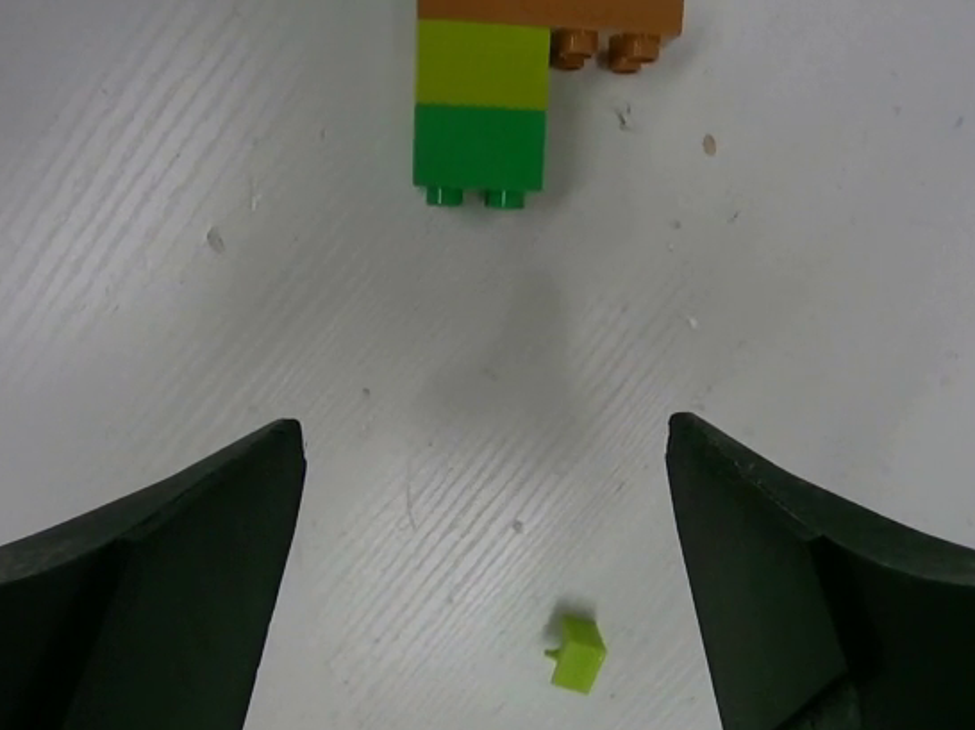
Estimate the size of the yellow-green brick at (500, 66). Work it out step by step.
True span ~ 3.1 cm
Edge pixels: (418, 61), (548, 69)
Span in the image = sqrt((548 - 418)**2 + (69 - 61)**2) = 130 px
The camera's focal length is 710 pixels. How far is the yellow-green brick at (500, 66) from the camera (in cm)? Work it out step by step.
Distance from the camera = focal length * true span / span in the image = 710 * 3.1 / 130 = 16.9 cm
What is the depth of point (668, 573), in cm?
23.2
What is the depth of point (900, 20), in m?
0.204
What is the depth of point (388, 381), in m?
0.211
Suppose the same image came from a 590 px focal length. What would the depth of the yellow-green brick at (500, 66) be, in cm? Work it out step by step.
Distance from the camera = focal length * true span / span in the image = 590 * 3.1 / 130 = 14.1 cm
